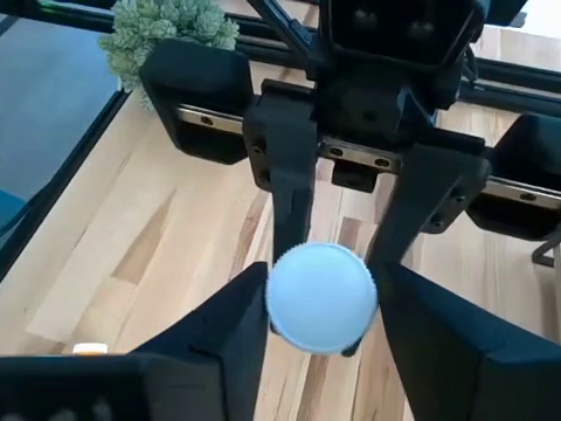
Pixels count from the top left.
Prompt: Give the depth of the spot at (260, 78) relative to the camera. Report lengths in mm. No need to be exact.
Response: 535

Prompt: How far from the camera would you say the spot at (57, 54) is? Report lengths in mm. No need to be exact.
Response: 1911

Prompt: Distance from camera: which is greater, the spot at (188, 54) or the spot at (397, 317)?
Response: spot at (188, 54)

